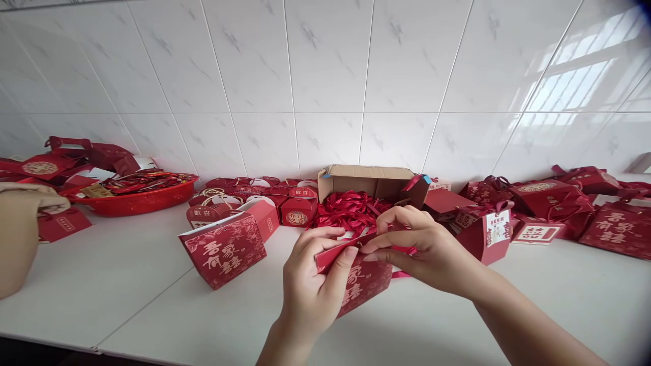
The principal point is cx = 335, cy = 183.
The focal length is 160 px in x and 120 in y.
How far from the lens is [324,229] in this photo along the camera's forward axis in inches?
7.56

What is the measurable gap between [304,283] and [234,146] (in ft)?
2.506

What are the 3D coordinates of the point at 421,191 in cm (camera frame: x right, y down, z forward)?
(29.9, 3.7, 56.1)

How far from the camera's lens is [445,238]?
5.67 inches

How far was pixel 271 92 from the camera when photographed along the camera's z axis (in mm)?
567

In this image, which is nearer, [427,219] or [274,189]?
[427,219]

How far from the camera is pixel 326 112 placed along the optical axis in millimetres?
581

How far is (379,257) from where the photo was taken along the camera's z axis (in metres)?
0.172

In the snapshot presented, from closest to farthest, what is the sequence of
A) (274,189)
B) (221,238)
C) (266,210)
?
(221,238) → (266,210) → (274,189)

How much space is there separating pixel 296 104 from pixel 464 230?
71.3 cm

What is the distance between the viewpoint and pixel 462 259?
5.39 inches

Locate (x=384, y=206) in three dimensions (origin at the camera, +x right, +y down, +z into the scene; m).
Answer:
(0.178, 0.115, 0.592)

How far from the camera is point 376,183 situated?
0.697 m

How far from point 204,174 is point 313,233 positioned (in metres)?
0.875

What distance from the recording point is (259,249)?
363 mm

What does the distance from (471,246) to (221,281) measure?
1.730 ft

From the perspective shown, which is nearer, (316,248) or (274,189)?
(316,248)

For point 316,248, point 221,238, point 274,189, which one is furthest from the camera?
point 274,189

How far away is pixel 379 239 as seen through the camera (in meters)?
0.167

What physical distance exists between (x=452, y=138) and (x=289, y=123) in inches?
23.77

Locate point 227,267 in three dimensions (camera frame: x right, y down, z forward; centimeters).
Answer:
(-20.9, 21.4, 30.9)

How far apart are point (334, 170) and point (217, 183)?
522 millimetres
